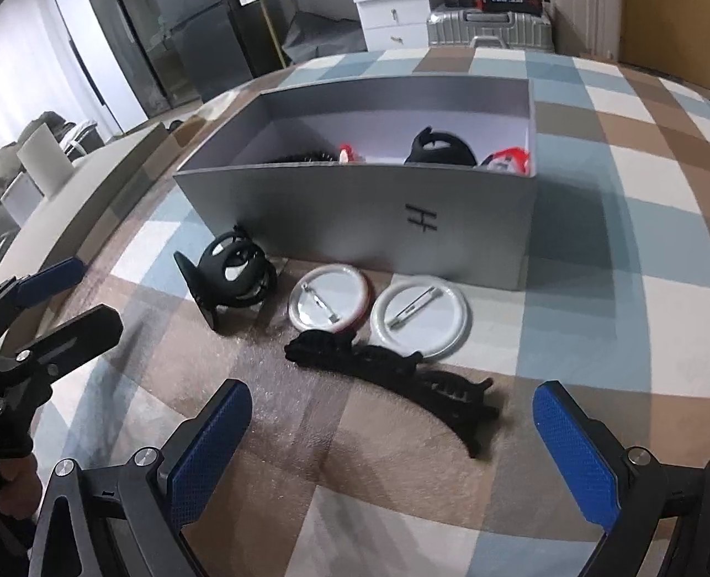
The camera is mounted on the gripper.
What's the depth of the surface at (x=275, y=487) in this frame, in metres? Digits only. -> 0.121
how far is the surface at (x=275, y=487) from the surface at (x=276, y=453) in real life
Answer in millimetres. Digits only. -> 15
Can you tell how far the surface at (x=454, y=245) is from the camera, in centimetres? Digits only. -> 13.4
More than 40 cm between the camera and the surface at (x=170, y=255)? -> No
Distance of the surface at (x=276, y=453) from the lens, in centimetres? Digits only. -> 13.0
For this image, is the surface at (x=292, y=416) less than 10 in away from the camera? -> Yes
